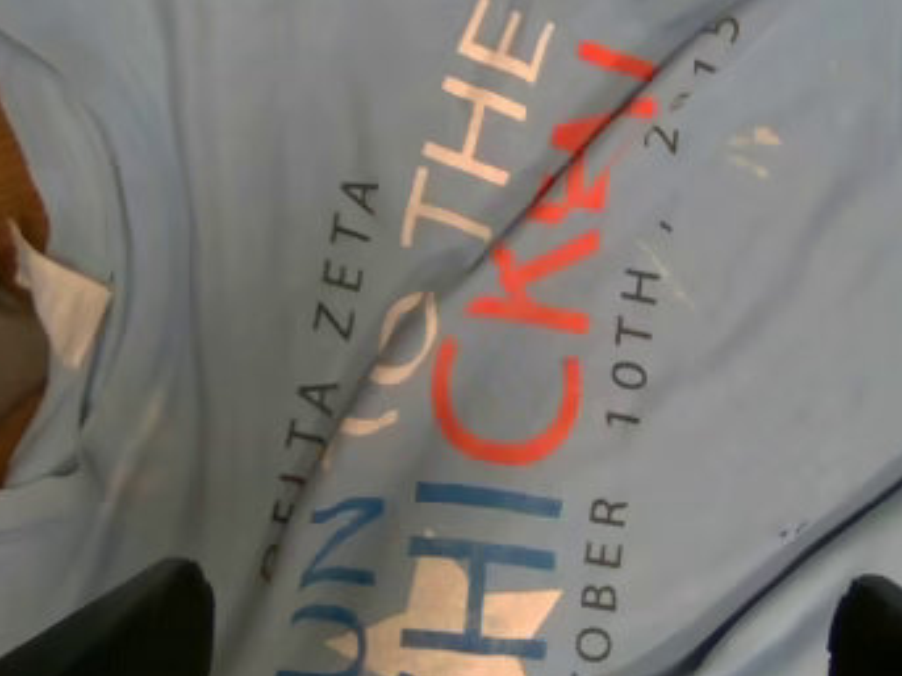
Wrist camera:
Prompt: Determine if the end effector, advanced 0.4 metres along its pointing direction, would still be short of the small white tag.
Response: no

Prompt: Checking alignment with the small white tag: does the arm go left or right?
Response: left

